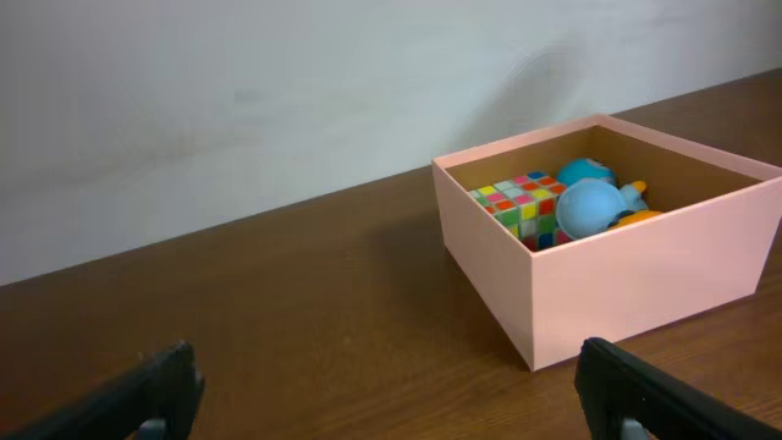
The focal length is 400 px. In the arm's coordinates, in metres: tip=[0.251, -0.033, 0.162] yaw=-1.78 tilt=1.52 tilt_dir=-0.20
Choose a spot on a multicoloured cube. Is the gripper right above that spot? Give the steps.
Multicoloured cube: at (519, 199)
Spot straight below the gripper: below the image
Offset right in the image ≈ 0.103 m
Offset up in the image ≈ 0.271 m
Image right, in the arm's axes = (cos(yaw), sin(yaw)) = (cos(-1.78), sin(-1.78)) = (-0.208, -0.978)
Image up, in the arm's axes = (-sin(yaw), cos(yaw)) = (0.978, -0.208)
Move = offset right × image right + offset up × image up = 0.103 × (-0.208, -0.978) + 0.271 × (0.978, -0.208) = (0.244, -0.157) m
Target = tip + move = (0.251, -0.033) + (0.244, -0.157) = (0.495, -0.190) m
Distance to move = √(0.244² + (-0.157)²) = 0.290 m
Lined up (within 0.02 m)? 0.290 ≥ 0.02, so no
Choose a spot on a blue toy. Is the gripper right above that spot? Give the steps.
Blue toy: at (582, 169)
Spot straight below the gripper: below the image
Offset right in the image ≈ 0.173 m
Offset up in the image ≈ 0.299 m
Image right, in the arm's axes = (cos(yaw), sin(yaw)) = (cos(-1.78), sin(-1.78)) = (-0.208, -0.978)
Image up, in the arm's axes = (-sin(yaw), cos(yaw)) = (0.978, -0.208)
Move = offset right × image right + offset up × image up = 0.173 × (-0.208, -0.978) + 0.299 × (0.978, -0.208) = (0.256, -0.231) m
Target = tip + move = (0.251, -0.033) + (0.256, -0.231) = (0.507, -0.264) m
Distance to move = √(0.256² + (-0.231)²) = 0.345 m
Lined up (within 0.02 m)? 0.345 ≥ 0.02, so no
